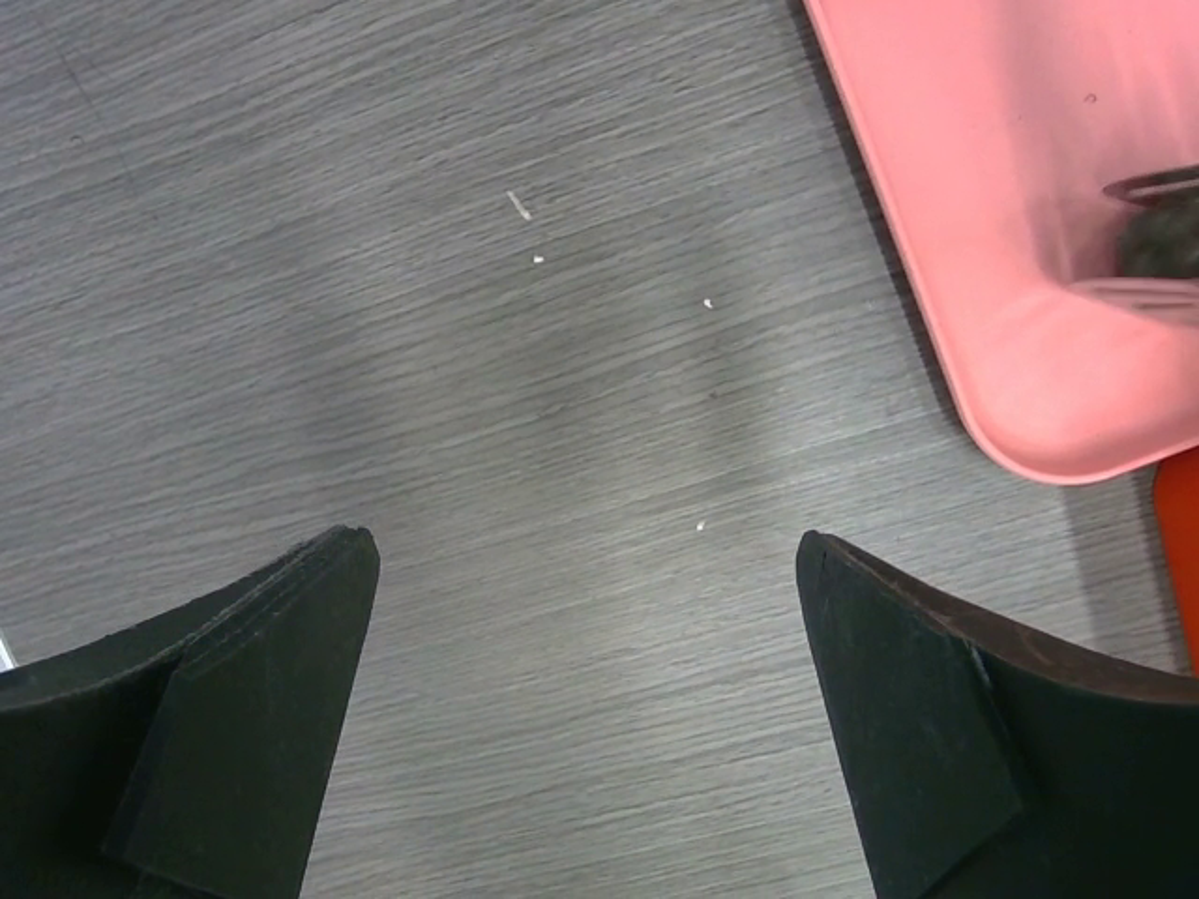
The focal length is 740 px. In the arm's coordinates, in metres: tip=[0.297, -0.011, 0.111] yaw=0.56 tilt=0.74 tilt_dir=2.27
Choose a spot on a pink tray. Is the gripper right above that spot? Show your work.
Pink tray: pixel (997, 111)
Where the gripper would land: (621, 466)
Error right in the picture ≈ 0.109 m
Error up in the picture ≈ 0.108 m
Picture right, in the arm's axes = (cos(yaw), sin(yaw)) = (cos(0.56), sin(0.56)) = (0.847, 0.531)
Picture up, in the arm's axes = (-sin(yaw), cos(yaw)) = (-0.531, 0.847)
Move = error right · picture right + error up · picture up = 0.109 · (0.847, 0.531) + 0.108 · (-0.531, 0.847) = (0.035, 0.149) m
Target = tip + move = (0.297, -0.011) + (0.035, 0.149) = (0.332, 0.138) m
Length of the move = √(0.035² + 0.149²) = 0.153 m
Lined up (within 0.02 m)? 0.153 ≥ 0.02, so no
